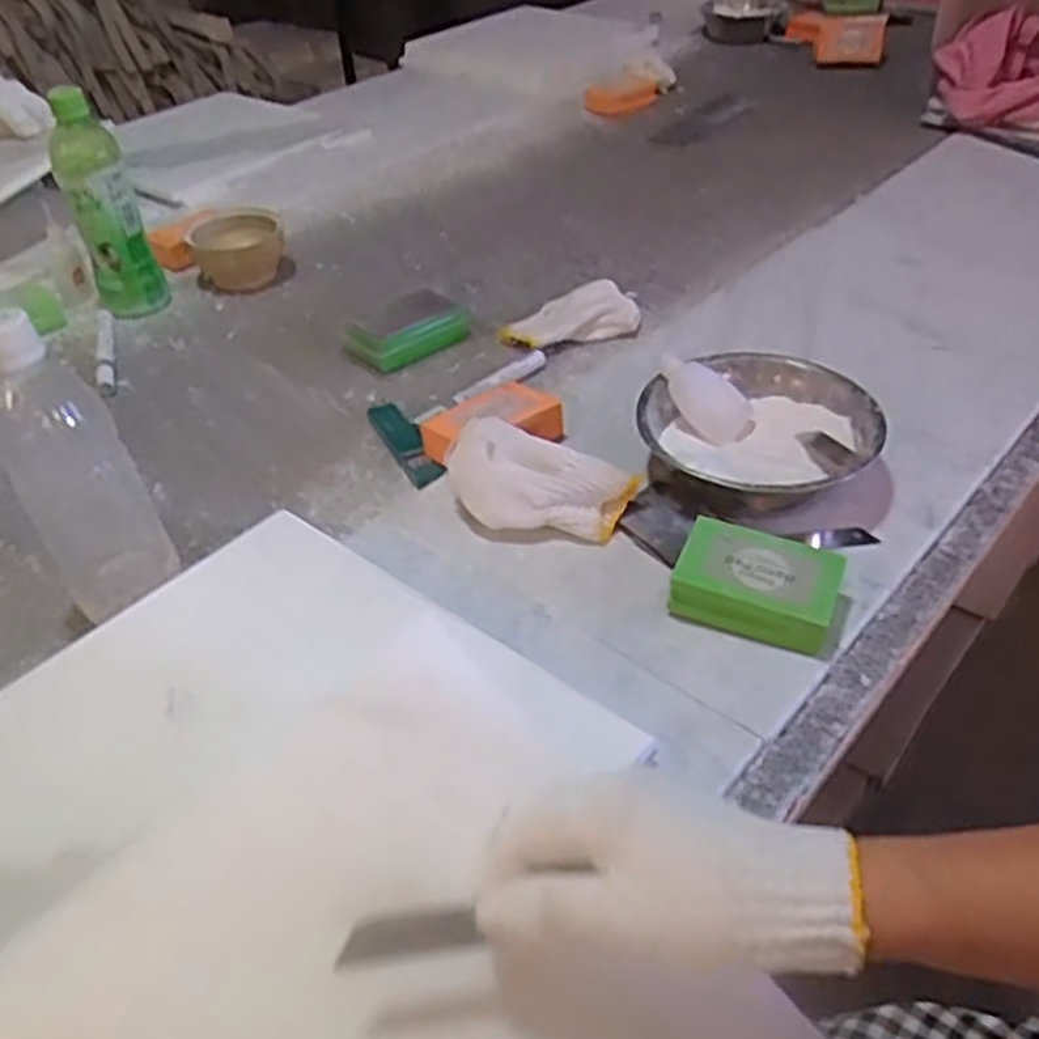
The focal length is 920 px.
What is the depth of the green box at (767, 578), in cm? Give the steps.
Edges: (676, 563), (836, 608)
True span ≈ 10.1 cm
Apparent span = √((836 - 676)² + (608 - 563)²) = 166 px
Depth = focal length × true span / apparent span = 920 × 10.1 / 166 = 56.0 cm
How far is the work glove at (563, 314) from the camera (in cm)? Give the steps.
Edges: (500, 336), (635, 301)
True span ≈ 12.7 cm
Apparent span = √((635 - 500)² + (336 - 301)²) = 139 px
Depth = focal length × true span / apparent span = 920 × 12.7 / 139 = 84.1 cm
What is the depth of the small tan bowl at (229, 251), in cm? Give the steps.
Edges: (187, 244), (285, 244)
True span ≈ 10.2 cm
Apparent span = 285 - 187 = 98 px
Depth = focal length × true span / apparent span = 920 × 10.2 / 98 = 95.8 cm
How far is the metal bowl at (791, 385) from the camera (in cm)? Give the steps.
Edges: (637, 430), (887, 430)
True span ≈ 18.0 cm
Apparent span = 887 - 637 = 250 px
Depth = focal length × true span / apparent span = 920 × 18.0 / 250 = 66.2 cm
